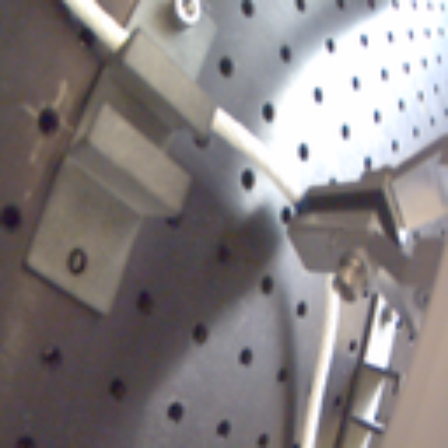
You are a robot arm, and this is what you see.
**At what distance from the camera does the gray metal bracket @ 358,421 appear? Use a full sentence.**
The gray metal bracket @ 358,421 lies at roughly 7.4 inches from the camera.

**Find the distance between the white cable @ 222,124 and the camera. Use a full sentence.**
Along the camera's viewing axis, the white cable @ 222,124 is 4.9 inches out.

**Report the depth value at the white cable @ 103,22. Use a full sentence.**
The distance between the camera and the white cable @ 103,22 comes out to 4.0 inches.

